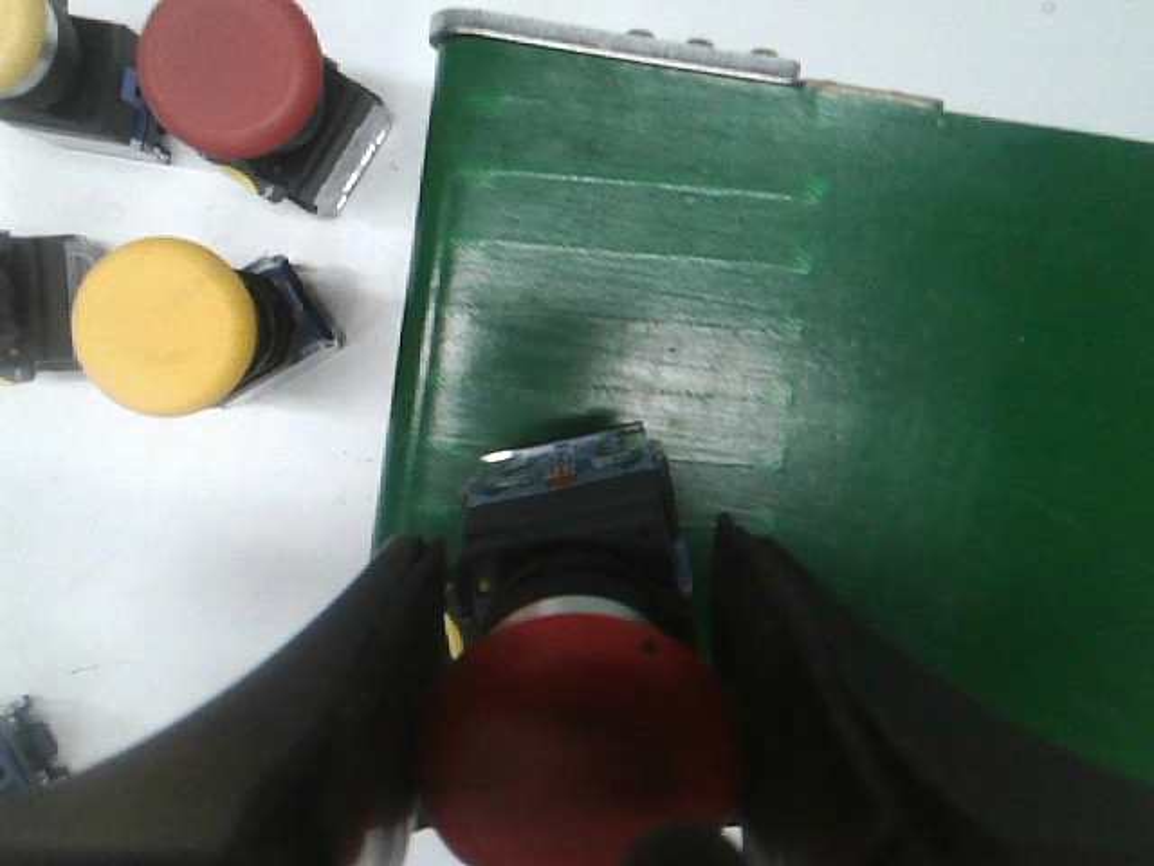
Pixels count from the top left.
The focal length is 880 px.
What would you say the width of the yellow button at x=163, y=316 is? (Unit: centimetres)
Maybe 3.8 cm.
